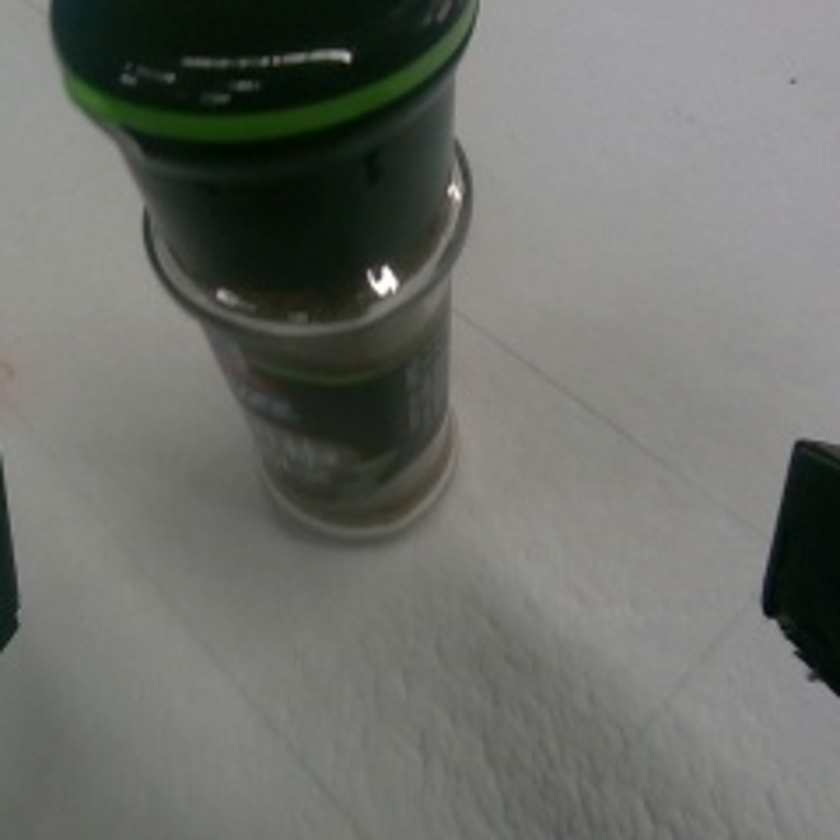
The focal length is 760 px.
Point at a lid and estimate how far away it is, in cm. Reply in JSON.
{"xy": [201, 71], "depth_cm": 6.2}
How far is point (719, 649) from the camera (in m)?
0.136
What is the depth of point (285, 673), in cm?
14.5
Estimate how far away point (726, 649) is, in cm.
13.6
